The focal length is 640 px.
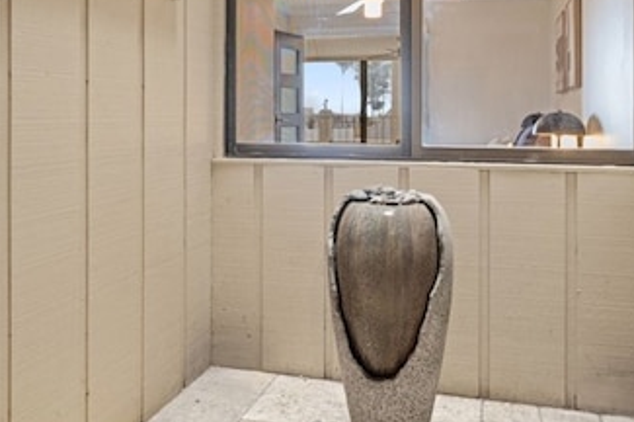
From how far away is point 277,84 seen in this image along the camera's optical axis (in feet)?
8.51

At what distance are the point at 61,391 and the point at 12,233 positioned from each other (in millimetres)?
467

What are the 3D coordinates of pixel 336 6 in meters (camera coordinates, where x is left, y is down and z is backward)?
(-0.08, -0.82, -2.50)

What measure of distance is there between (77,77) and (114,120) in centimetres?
21

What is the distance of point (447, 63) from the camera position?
7.83ft

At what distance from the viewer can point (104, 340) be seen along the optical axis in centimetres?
192

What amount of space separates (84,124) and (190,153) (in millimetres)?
628

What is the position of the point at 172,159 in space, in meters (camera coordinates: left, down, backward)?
(0.51, -0.19, -2.24)

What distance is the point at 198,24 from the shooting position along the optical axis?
235 cm

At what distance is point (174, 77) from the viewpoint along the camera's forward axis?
7.24ft

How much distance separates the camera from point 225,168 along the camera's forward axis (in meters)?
2.54

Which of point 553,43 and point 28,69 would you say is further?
point 553,43

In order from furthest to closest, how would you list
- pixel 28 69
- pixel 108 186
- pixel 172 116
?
1. pixel 172 116
2. pixel 108 186
3. pixel 28 69

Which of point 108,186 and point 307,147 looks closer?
point 108,186

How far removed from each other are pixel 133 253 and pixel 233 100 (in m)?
0.83

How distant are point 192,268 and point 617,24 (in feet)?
5.93

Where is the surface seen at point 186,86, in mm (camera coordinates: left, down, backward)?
(478, -457, -2301)

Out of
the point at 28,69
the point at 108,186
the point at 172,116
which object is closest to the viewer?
the point at 28,69

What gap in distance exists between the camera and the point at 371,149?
2.45 meters

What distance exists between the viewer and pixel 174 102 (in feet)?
7.30

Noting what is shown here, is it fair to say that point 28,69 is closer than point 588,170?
Yes

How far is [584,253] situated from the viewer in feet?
7.30

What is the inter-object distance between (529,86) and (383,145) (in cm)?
59
